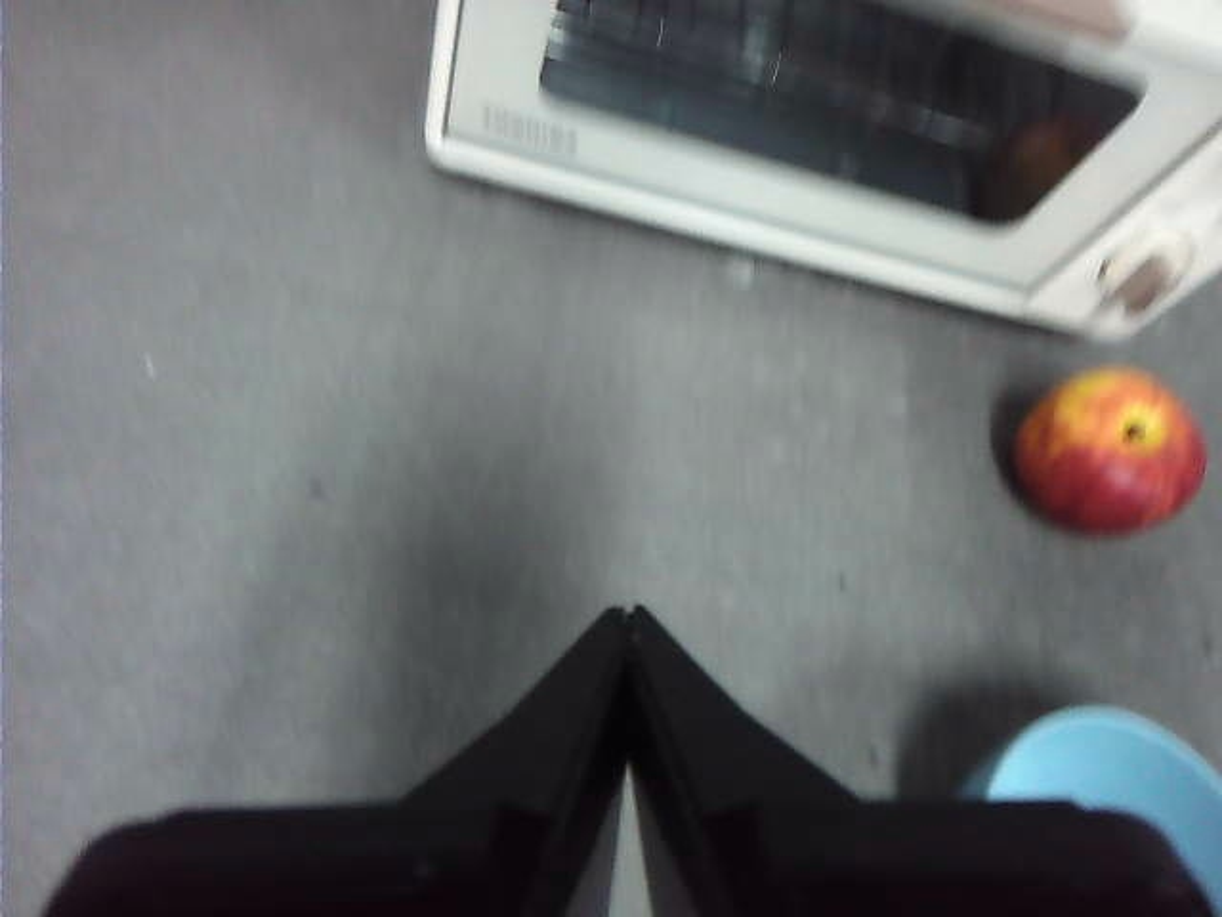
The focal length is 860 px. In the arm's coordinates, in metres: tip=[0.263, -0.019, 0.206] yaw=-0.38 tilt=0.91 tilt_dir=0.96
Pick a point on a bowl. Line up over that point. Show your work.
Bowl: at (1117, 768)
Spot straight below the gripper: (461, 832)
Gap right in the picture ≈ 0.237 m
Gap up in the picture ≈ 0.025 m
Picture right, in the arm's axes = (cos(yaw), sin(yaw)) = (cos(-0.38), sin(-0.38)) = (0.929, -0.371)
Picture up, in the arm's axes = (-sin(yaw), cos(yaw)) = (0.371, 0.929)
Move = gap right · picture right + gap up · picture up = 0.237 · (0.929, -0.371) + 0.025 · (0.371, 0.929) = (0.229, -0.065) m
New position = tip + move = (0.263, -0.019) + (0.229, -0.065) = (0.492, -0.084) m
Distance to move = √(0.229² + (-0.065)²) = 0.238 m
Already lined up (within 0.02 m)? 0.238 ≥ 0.02, so no
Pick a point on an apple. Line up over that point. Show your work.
Apple: at (1106, 449)
Spot straight below the gripper: (461, 832)
Gap right in the picture ≈ 0.262 m
Gap up in the picture ≈ 0.158 m
Picture right, in the arm's axes = (cos(yaw), sin(yaw)) = (cos(-0.38), sin(-0.38)) = (0.929, -0.371)
Picture up, in the arm's axes = (-sin(yaw), cos(yaw)) = (0.371, 0.929)
Move = gap right · picture right + gap up · picture up = 0.262 · (0.929, -0.371) + 0.158 · (0.371, 0.929) = (0.302, 0.050) m
New position = tip + move = (0.263, -0.019) + (0.302, 0.050) = (0.565, 0.031) m
Distance to move = √(0.302² + 0.050²) = 0.306 m
Already lined up (within 0.02 m)? 0.306 ≥ 0.02, so no
